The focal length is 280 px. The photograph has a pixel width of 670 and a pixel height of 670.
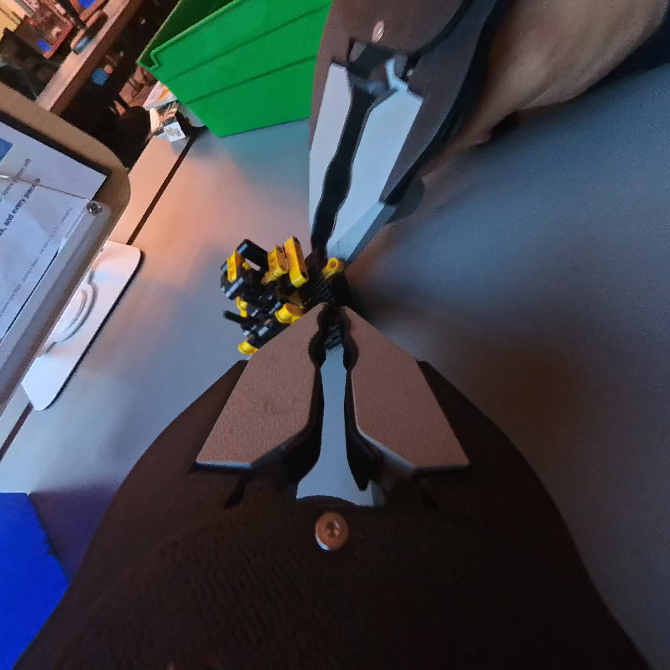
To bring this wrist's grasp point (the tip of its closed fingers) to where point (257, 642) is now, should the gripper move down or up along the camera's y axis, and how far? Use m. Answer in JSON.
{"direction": "down", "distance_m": 0.057}

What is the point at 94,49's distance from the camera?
118.1 centimetres

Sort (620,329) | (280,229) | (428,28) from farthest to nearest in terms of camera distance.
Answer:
(280,229) → (620,329) → (428,28)

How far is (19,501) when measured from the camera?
266mm

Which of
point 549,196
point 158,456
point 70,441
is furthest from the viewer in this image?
point 70,441

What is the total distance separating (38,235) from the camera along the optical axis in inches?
10.48

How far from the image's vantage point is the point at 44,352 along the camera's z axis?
378 millimetres

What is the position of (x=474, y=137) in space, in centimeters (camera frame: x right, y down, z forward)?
(7.2, -10.2, 14.5)

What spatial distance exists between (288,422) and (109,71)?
2103 mm

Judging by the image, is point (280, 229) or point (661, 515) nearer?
point (661, 515)

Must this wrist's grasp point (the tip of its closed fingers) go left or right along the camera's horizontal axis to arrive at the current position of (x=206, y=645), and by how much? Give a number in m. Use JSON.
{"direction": "left", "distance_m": 0.017}

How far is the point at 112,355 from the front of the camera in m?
0.310

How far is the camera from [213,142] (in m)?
0.397

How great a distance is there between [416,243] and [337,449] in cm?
14.2

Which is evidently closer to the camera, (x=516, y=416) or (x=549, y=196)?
(x=516, y=416)

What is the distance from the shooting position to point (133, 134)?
5.735ft

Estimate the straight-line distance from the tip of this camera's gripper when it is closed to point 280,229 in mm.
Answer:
146

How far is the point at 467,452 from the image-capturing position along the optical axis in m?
0.067

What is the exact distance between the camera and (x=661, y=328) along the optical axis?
0.120 meters

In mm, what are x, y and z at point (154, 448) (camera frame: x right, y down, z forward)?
(-43, 27, 68)

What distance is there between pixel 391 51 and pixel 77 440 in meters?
0.395

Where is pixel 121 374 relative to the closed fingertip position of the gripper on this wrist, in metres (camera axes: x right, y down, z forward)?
(-0.220, 0.056, 0.138)

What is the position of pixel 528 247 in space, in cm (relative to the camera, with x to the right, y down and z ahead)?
(10.7, -4.8, 15.6)

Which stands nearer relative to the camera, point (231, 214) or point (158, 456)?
point (158, 456)

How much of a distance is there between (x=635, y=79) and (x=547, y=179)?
7.5 cm

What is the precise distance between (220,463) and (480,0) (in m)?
0.160

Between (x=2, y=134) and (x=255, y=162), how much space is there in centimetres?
22.7
